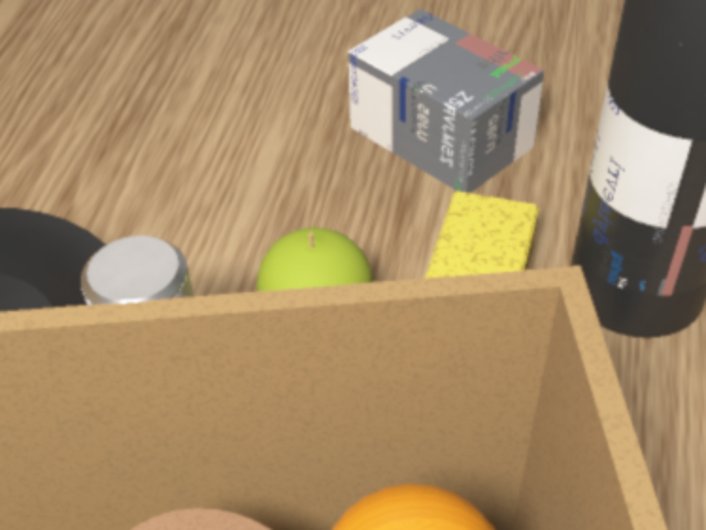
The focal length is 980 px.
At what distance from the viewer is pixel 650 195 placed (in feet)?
1.760

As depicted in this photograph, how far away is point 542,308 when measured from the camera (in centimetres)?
35.5

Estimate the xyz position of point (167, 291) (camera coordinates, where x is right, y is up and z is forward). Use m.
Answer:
(-0.090, -0.013, 0.472)

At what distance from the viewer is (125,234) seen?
694mm

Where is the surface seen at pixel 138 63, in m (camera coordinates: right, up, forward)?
(-0.183, 0.172, 0.842)

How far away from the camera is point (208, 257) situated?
0.675 meters

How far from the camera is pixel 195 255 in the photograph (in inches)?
26.65

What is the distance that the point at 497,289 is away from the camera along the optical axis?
348 mm

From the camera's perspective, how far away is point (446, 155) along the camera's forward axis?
70.2 cm

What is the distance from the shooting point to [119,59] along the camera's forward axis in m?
0.847

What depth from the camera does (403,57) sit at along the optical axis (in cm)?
71.3
